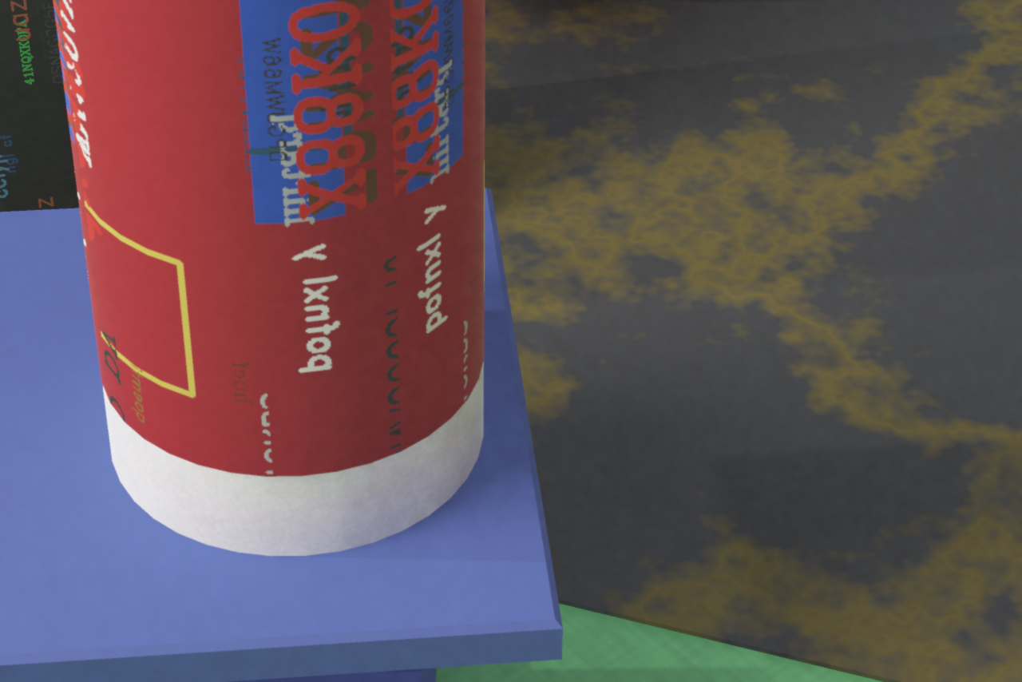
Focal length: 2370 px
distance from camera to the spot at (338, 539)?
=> 33.2 cm
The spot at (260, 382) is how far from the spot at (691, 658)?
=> 12.4 cm
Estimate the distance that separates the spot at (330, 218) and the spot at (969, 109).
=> 27.8 cm
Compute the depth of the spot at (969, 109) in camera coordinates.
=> 54.2 cm
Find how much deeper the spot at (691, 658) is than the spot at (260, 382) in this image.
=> 9.4 cm
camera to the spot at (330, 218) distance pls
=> 29.8 cm
